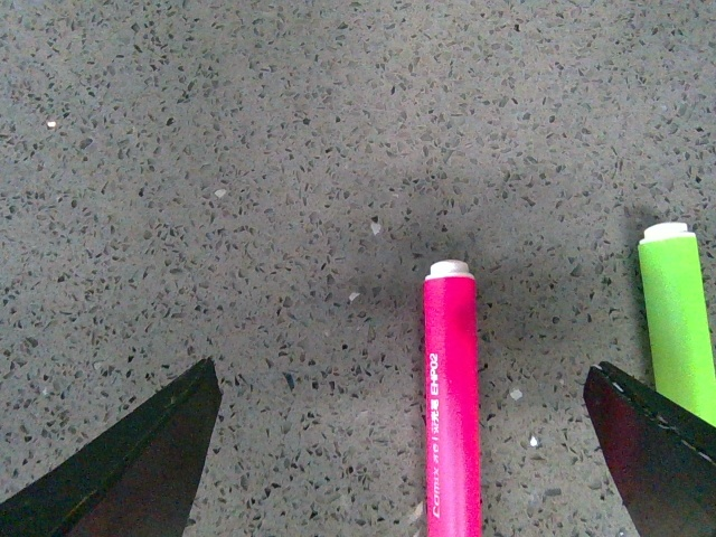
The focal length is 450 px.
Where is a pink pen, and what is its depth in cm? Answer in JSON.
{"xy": [451, 403], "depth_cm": 12.3}
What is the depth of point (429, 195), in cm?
14.5
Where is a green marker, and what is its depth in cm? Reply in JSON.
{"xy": [678, 318], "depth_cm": 12.6}
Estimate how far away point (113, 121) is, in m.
0.153
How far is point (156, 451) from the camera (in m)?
0.075
